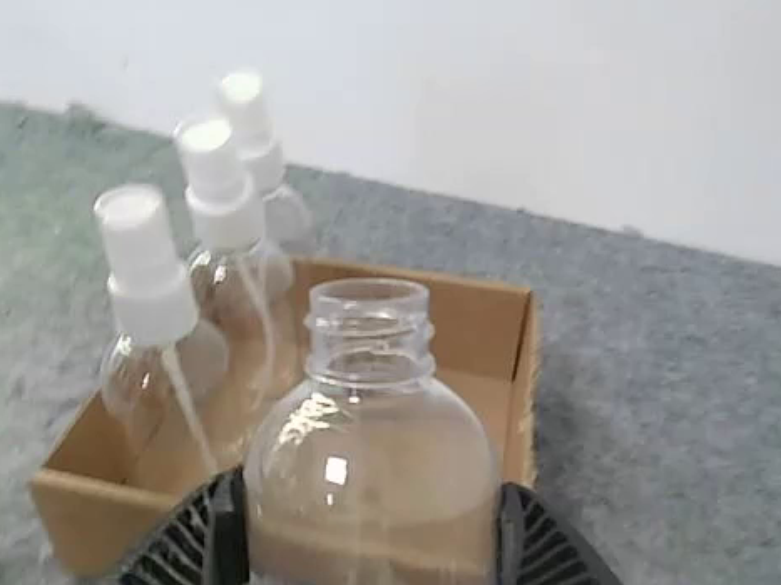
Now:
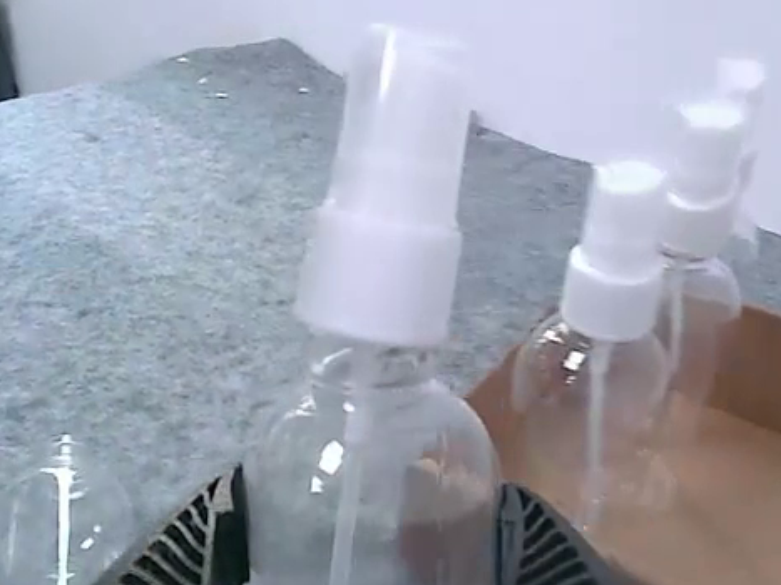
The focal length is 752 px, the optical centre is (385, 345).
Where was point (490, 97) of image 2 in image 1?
[101, 90]
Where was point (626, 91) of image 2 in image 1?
[222, 72]
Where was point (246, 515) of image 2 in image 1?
on the gripper
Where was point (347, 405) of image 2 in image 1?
moved
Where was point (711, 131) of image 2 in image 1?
[209, 149]
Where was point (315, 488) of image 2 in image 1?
moved
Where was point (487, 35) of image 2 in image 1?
[78, 30]
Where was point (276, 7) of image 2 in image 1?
out of view
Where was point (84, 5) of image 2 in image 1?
out of view
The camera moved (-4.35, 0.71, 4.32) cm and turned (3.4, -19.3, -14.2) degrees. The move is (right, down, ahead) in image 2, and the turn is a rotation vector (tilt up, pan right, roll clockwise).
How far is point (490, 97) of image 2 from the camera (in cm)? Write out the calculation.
Same point in image 1: (101, 90)
Lens distortion: small
With the camera's turn undone = (101, 90) rotated by (-3.4, 19.3, 14.2) degrees = (427, 123)
Disparity in x = 427 - 490 = -63 px
Pixels from centre = 427 - 385 = 42 px
Depth = (focal length * move right - pixels from centre * move ahead) / disparity = (752 * (-4.35) - 42 * 4.32) / (-63) = (-3271.2 - 181.44) / (-63) = -3452.64 / (-63) = 54.8 cm
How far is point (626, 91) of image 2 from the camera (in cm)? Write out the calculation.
Same point in image 1: (222, 72)
Lens distortion: small
With the camera's turn undone = (222, 72) rotated by (-3.4, 19.3, 14.2) degrees = (542, 122)
Disparity in x = 542 - 626 = -84 px
Pixels from centre = 542 - 385 = 157 px
Depth = (focal length * move right - pixels from centre * move ahead) / disparity = (752 * (-4.35) - 157 * 4.32) / (-84) = (-3271.2 - 678.24) / (-84) = -3949.44 / (-84) = 47.0 cm
